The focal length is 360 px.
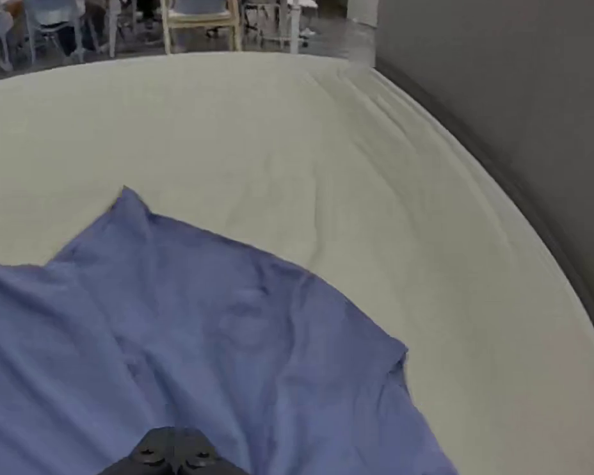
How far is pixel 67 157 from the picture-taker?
498 mm

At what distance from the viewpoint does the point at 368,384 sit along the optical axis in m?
0.296

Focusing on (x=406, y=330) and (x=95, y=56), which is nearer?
(x=406, y=330)

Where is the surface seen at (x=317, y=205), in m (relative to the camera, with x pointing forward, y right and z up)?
(0.477, 0.027, 0.041)

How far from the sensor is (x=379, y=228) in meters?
0.464

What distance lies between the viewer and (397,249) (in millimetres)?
439

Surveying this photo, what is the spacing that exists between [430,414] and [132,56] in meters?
3.599

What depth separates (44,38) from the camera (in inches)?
100.27

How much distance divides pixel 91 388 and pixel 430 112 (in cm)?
91.1

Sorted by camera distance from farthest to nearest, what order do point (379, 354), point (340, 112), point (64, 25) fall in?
point (64, 25) → point (340, 112) → point (379, 354)

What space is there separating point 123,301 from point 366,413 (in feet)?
0.800

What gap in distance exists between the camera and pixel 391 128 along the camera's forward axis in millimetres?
713

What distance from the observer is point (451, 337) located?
35.6 cm

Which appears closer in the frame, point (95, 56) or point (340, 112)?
point (340, 112)

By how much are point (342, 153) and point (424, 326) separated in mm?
327

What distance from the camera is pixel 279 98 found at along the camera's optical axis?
29.87 inches

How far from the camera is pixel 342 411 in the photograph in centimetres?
27.4

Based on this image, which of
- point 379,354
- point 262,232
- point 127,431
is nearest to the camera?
point 127,431

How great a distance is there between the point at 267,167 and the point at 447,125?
1.657 feet

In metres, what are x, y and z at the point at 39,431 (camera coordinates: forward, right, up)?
(0.203, -0.192, -0.152)

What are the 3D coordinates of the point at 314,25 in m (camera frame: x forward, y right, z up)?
(4.942, 0.464, 3.088)

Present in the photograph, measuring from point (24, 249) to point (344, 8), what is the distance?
748.7 cm
